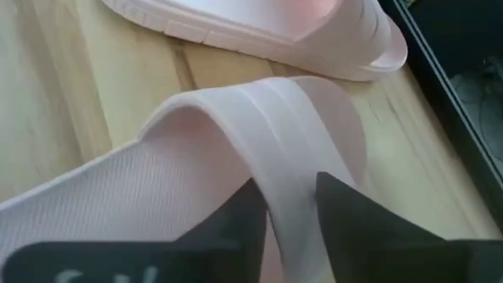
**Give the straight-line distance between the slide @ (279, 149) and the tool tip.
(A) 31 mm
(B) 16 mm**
B

